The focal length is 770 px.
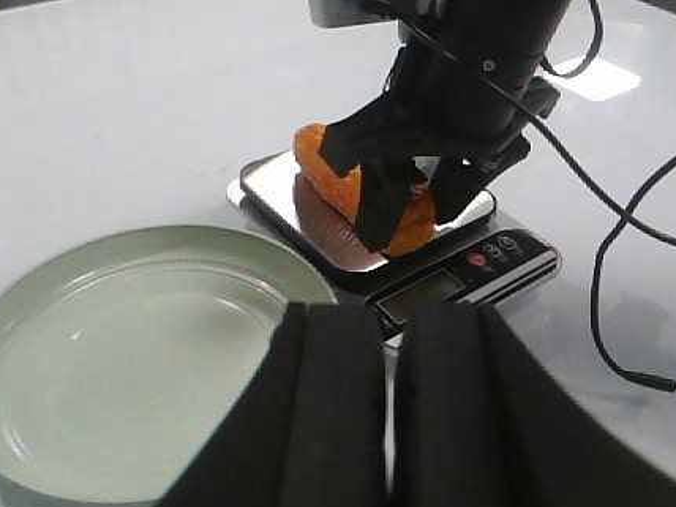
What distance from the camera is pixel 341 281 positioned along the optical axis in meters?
0.47

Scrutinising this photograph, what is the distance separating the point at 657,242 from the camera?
0.55 m

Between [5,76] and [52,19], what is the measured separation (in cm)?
12.9

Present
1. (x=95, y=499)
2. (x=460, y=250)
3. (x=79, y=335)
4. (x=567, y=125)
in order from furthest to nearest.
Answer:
(x=567, y=125)
(x=460, y=250)
(x=79, y=335)
(x=95, y=499)

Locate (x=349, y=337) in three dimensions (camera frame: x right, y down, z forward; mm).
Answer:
(2, 11, 103)

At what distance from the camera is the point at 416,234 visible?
45.6cm

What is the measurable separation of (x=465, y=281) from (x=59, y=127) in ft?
1.25

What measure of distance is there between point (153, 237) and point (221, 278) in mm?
52

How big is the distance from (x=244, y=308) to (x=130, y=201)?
0.15m

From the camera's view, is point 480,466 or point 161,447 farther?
point 161,447

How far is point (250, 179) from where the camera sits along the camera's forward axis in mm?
531

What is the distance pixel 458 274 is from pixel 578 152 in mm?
228

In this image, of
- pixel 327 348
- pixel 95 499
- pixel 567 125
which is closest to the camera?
pixel 327 348

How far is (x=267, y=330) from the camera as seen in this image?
46.7cm

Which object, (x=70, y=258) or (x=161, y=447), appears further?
(x=70, y=258)

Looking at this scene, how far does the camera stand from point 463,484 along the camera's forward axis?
8.1cm

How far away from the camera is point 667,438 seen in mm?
419

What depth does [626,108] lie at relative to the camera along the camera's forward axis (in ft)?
2.30

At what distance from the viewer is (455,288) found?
1.547 feet

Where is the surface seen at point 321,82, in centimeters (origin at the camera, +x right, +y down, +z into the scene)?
(-1.6, -16.3, 73.0)

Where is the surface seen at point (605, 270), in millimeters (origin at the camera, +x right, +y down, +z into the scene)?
(183, 12, 524)

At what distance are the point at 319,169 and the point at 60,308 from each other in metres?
0.17

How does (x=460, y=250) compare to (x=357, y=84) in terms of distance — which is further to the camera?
(x=357, y=84)
